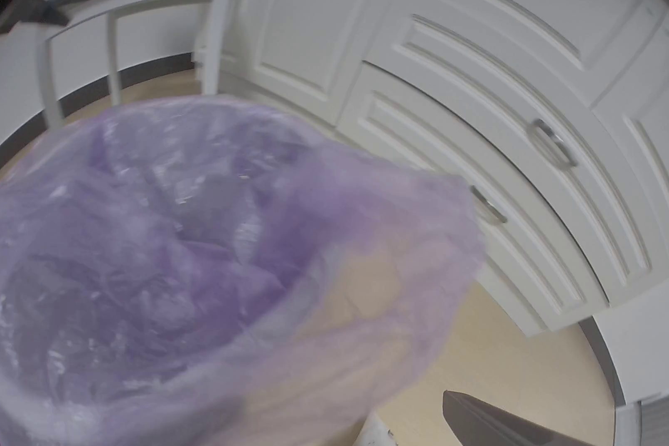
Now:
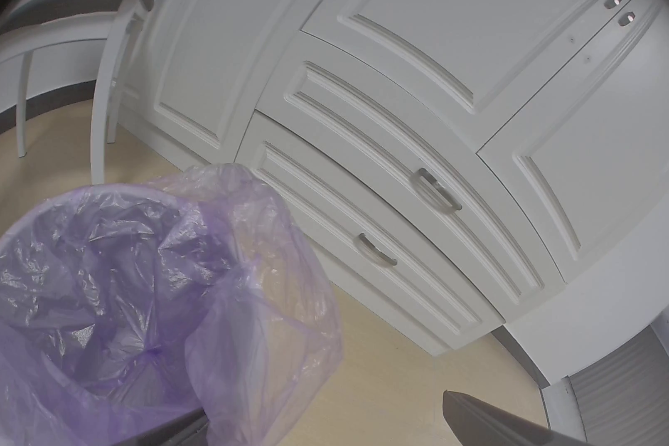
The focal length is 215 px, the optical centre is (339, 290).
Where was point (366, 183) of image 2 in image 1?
[480, 131]
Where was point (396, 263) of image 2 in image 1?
[506, 221]
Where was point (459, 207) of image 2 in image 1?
[576, 163]
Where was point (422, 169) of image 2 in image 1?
[538, 120]
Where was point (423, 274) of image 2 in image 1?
[533, 237]
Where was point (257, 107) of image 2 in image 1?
[364, 57]
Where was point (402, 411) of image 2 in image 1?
[491, 384]
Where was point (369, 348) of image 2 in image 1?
[467, 311]
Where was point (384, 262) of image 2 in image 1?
[494, 219]
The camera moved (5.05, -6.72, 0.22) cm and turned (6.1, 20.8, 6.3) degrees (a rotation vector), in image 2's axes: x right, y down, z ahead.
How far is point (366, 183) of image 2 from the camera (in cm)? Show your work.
Same point in image 1: (480, 131)
Lens distortion: too large to triangulate
Estimated depth ~ 39.5 cm
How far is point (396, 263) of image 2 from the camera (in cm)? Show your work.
Same point in image 1: (506, 221)
Lens distortion: too large to triangulate
Estimated depth ~ 48.1 cm
